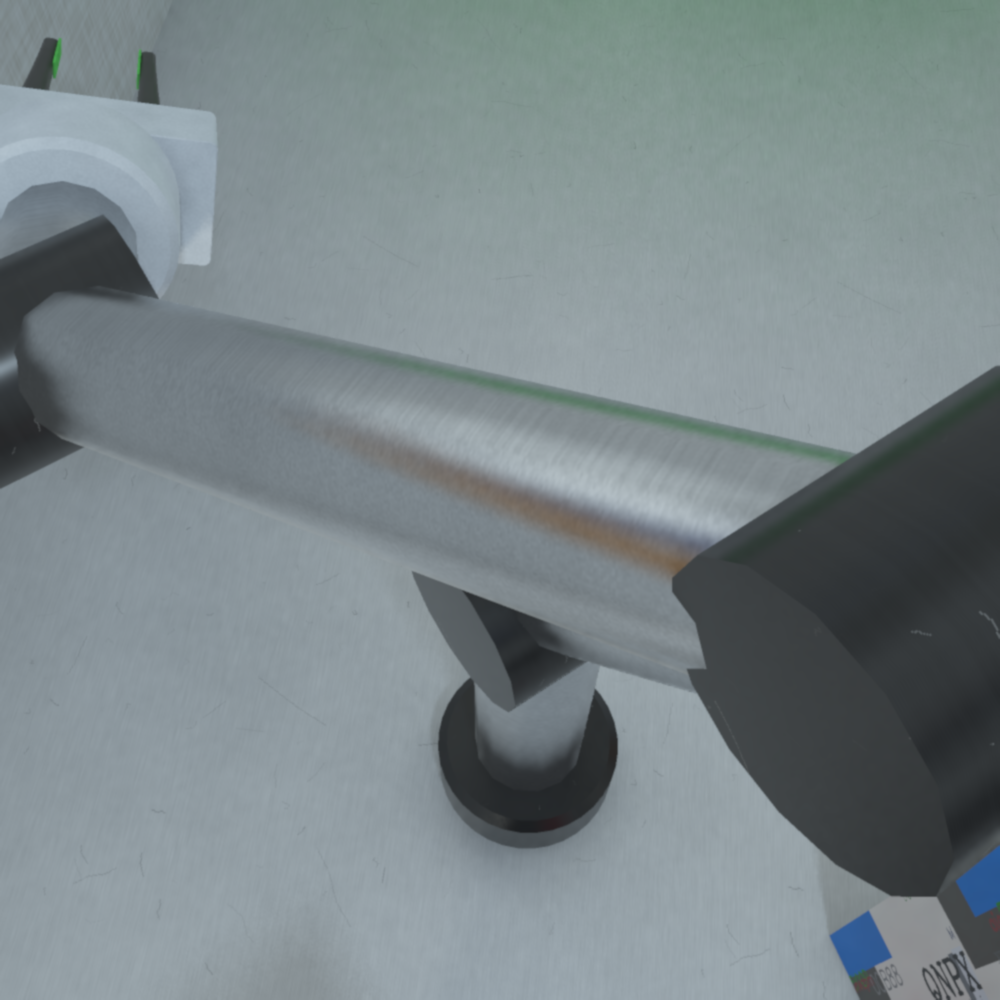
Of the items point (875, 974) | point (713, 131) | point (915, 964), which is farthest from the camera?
point (713, 131)

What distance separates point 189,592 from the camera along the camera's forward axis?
54.9cm

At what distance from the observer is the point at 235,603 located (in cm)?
54.7

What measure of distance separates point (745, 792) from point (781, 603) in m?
0.377

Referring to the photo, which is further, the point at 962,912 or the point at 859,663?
the point at 962,912

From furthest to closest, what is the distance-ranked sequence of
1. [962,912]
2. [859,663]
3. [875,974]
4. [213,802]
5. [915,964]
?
[213,802]
[875,974]
[915,964]
[962,912]
[859,663]

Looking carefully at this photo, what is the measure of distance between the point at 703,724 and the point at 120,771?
264 millimetres

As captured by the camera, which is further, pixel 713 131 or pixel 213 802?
pixel 713 131

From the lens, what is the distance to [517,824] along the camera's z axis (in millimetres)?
462

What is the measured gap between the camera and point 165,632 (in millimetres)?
539

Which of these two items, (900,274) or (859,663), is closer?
(859,663)

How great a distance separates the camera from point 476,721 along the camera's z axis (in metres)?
0.450

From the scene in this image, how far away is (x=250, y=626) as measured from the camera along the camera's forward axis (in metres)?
0.541

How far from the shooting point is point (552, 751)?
1.398 feet

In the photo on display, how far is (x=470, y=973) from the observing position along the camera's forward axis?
0.464 meters

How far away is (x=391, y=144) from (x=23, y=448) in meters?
0.449

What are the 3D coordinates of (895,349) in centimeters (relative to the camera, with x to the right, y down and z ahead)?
(22.1, -8.4, 63.0)

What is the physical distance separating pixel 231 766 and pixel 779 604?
1.316 ft

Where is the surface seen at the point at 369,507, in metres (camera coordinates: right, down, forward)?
(-0.026, 0.002, 0.225)

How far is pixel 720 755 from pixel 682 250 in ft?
0.998

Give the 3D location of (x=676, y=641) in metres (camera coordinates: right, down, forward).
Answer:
(0.029, 0.023, 0.187)

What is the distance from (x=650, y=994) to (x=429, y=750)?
0.138 metres

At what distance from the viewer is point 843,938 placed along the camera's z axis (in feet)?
1.503
